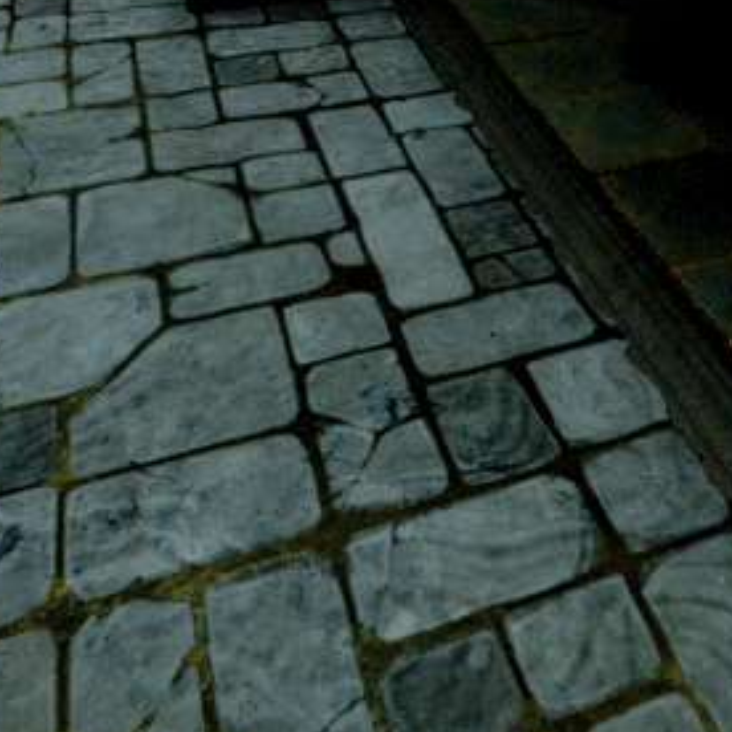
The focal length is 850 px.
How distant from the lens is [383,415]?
12.0ft

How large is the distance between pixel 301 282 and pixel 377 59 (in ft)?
7.82

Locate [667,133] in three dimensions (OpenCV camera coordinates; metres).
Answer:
(1.70, -1.30, 4.43)

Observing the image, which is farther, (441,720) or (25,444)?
(25,444)

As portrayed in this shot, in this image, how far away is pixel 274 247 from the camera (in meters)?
4.46

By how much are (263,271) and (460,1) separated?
2.80 meters

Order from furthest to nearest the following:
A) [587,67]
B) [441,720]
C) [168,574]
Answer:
[587,67] → [168,574] → [441,720]

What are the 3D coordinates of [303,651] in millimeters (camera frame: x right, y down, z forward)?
(-164, 888, 3042)

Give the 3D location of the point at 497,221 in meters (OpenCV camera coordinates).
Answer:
(0.72, -0.79, 4.50)

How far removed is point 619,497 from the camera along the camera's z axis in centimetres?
330

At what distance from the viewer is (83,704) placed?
3.02 m

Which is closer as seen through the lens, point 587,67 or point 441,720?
point 441,720

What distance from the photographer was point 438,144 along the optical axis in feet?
16.5

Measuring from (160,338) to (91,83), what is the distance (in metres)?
2.55

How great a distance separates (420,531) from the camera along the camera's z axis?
329 cm

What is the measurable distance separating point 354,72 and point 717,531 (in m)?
3.92

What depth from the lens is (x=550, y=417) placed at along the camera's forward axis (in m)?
3.59

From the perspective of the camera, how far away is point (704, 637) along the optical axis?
2.91 m

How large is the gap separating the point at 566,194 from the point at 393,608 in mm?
2368

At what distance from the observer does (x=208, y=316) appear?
13.6 ft

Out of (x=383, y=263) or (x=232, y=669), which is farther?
(x=383, y=263)

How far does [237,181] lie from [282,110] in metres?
0.81

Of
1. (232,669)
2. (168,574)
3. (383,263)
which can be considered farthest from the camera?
(383,263)
